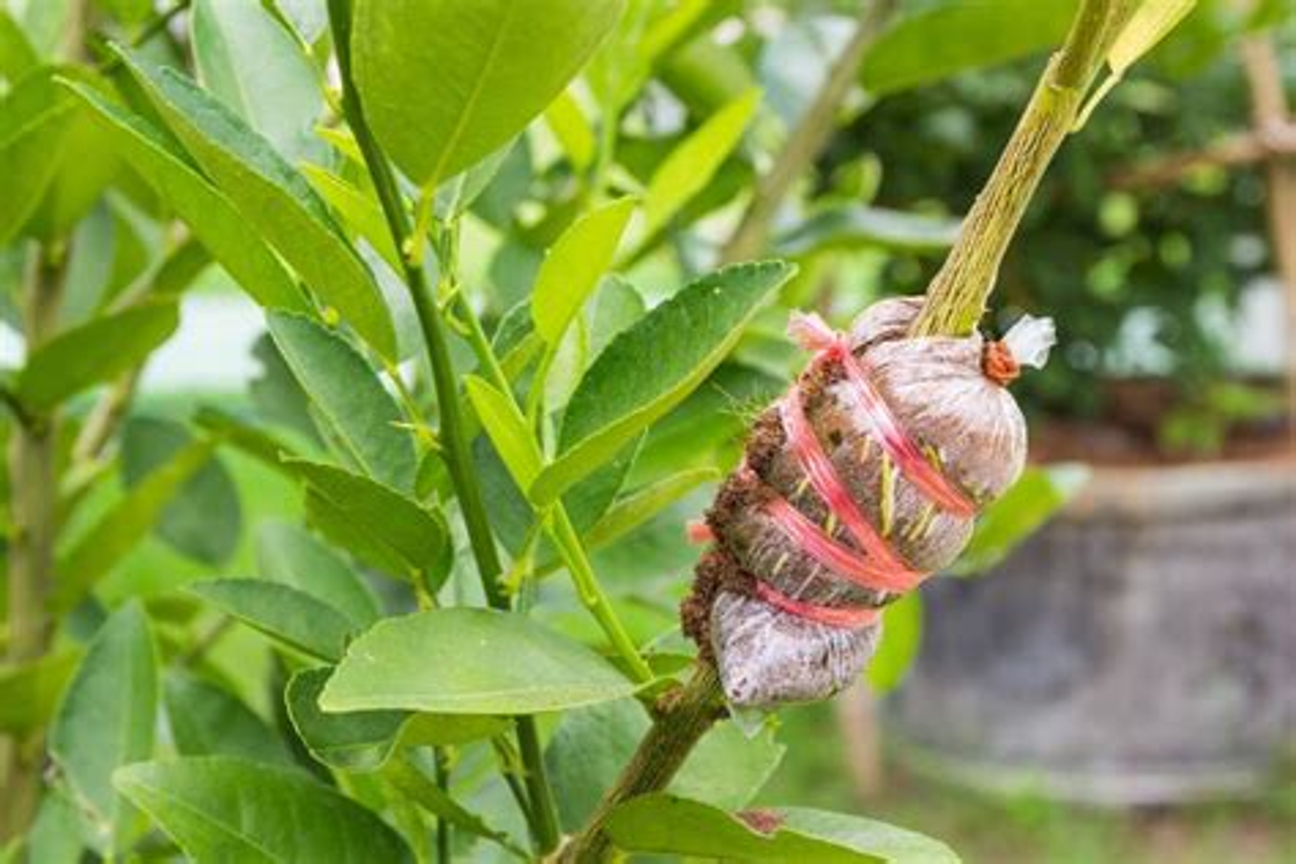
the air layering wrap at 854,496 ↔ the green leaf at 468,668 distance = 9.9 cm
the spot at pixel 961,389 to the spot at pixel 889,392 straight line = 1.8 cm
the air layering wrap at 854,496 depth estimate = 71.9 cm
